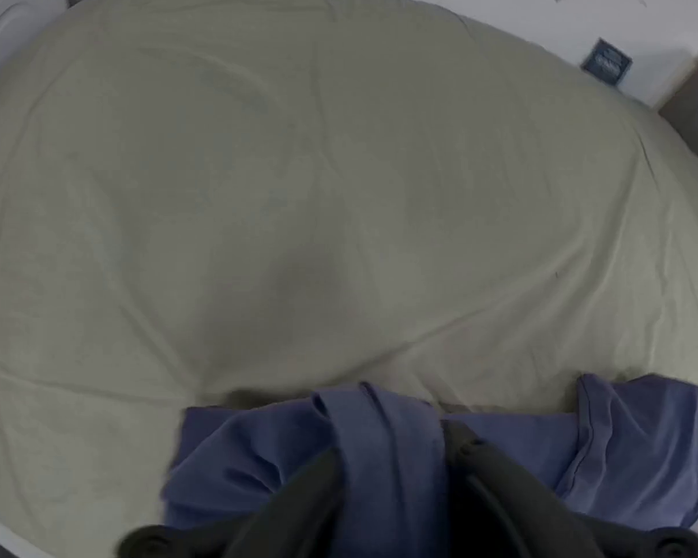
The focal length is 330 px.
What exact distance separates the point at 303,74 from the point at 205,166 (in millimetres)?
188

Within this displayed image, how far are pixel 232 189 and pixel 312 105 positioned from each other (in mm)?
145

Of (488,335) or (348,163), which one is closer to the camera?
(488,335)

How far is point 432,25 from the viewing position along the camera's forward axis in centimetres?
54.2

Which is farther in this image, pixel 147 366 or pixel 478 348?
pixel 478 348

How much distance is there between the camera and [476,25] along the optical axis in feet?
2.013

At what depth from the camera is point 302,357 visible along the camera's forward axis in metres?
0.216

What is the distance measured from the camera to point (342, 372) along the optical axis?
214 millimetres

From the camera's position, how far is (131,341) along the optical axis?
0.668 ft

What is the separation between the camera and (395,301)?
9.61 inches

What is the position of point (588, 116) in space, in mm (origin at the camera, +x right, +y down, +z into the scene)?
(453, -331, 473)

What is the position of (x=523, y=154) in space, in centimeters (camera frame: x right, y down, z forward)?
(21.9, -16.4, 36.1)

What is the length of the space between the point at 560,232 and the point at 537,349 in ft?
0.499

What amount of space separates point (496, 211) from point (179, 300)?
0.976 ft

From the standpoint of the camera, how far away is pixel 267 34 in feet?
1.353

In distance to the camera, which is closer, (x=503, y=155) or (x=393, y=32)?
(x=503, y=155)

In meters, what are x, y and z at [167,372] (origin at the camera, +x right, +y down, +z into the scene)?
(-0.125, 0.061, 0.199)

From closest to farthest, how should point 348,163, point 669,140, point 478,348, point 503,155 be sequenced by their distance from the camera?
point 478,348
point 348,163
point 503,155
point 669,140

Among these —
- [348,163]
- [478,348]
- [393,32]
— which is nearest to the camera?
[478,348]

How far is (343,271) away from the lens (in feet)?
0.819

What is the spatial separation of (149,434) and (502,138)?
0.473 meters

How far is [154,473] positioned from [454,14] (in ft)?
3.266

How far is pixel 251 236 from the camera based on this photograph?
0.832 ft
